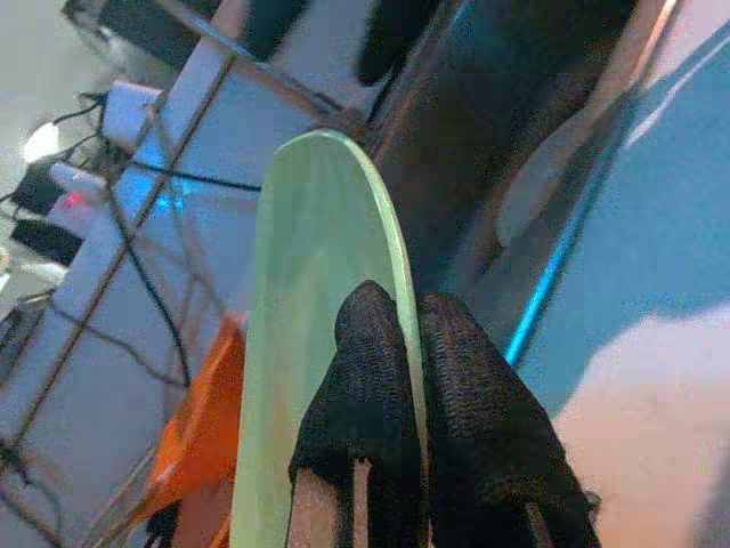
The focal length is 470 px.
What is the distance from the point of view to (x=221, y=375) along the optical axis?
0.385 metres

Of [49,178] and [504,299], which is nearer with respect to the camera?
[504,299]

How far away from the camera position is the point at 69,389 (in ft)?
1.762

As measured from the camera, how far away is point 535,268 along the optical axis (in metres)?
0.171

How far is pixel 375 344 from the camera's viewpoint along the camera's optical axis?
0.072 meters

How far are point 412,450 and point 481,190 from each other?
543mm

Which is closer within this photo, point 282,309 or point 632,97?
point 632,97

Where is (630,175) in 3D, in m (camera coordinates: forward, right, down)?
(0.155, 0.087, -0.034)

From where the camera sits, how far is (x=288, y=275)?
0.213 metres

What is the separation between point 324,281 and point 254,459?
98 mm

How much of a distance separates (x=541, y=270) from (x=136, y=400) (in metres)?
0.539

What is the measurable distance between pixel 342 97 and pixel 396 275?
580mm

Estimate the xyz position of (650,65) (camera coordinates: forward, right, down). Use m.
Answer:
(0.171, 0.105, -0.079)

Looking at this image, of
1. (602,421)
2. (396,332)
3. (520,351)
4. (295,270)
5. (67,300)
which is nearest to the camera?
(396,332)

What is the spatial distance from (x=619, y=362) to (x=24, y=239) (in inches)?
26.44

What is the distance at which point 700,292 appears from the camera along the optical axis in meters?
0.118

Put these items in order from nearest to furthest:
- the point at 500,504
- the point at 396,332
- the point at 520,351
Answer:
the point at 500,504, the point at 396,332, the point at 520,351

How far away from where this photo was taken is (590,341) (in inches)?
5.42

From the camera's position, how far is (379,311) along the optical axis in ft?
0.263

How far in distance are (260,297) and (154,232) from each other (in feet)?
1.262

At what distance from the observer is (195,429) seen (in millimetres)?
365

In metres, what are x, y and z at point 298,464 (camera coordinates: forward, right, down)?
(0.062, -0.010, 0.025)
